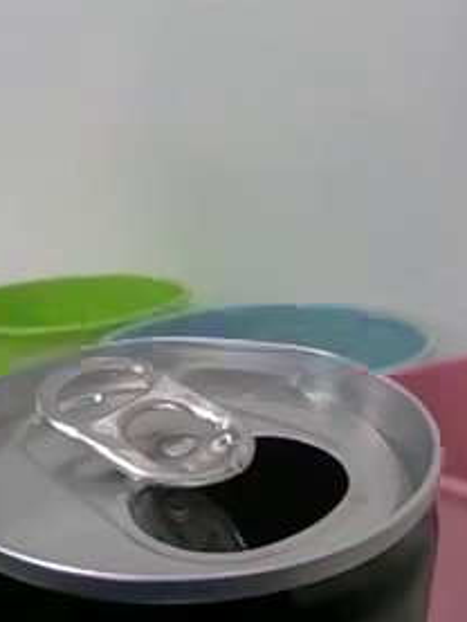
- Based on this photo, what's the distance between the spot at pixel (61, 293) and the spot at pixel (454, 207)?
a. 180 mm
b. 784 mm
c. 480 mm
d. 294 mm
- d
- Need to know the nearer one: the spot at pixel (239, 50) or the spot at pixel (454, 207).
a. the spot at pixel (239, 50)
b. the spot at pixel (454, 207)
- b
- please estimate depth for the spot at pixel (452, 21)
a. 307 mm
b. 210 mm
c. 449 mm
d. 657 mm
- c
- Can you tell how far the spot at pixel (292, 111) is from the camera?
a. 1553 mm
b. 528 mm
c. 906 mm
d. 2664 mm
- b
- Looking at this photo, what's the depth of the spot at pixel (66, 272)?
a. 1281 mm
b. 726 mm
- b
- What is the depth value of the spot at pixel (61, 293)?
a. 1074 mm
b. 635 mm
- b
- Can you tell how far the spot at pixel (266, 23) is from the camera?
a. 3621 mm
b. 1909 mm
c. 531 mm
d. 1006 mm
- c
